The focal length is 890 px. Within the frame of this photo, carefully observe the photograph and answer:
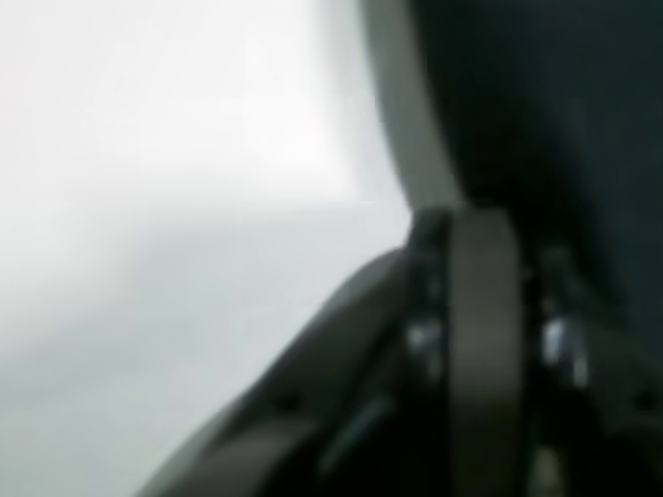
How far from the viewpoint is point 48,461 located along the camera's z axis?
13.0cm

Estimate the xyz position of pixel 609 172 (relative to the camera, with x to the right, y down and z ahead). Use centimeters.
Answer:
(4.1, -1.1, 12.7)

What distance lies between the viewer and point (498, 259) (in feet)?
0.354

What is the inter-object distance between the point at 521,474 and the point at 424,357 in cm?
1.8

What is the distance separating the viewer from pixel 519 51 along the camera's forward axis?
129 mm

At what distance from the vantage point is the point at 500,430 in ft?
0.325

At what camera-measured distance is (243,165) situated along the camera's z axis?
0.137 meters

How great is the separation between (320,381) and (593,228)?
0.179 ft

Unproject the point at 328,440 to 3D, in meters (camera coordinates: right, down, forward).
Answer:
(0.000, 0.018, 0.082)

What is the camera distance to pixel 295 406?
3.45 inches

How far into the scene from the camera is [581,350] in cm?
9.1

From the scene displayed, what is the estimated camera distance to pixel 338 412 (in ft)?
0.278

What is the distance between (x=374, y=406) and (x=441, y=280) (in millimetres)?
22

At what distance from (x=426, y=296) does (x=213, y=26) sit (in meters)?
0.061

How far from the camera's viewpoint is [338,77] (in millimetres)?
140

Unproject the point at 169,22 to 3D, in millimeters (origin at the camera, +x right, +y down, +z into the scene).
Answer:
(-23, -34, 141)
